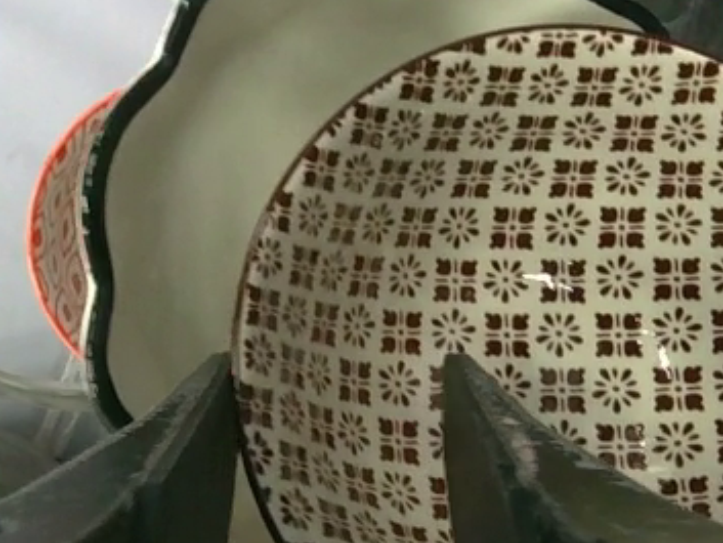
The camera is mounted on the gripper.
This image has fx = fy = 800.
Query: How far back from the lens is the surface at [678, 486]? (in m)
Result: about 0.156 meters
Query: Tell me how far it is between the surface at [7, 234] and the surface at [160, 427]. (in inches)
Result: about 18.5 inches
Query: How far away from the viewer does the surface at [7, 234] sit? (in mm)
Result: about 530 millimeters
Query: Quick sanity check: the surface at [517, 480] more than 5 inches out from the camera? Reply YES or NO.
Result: NO
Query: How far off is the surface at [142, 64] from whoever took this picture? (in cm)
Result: about 50.2 centimeters
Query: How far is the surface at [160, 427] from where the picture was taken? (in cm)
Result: about 11.1 centimeters
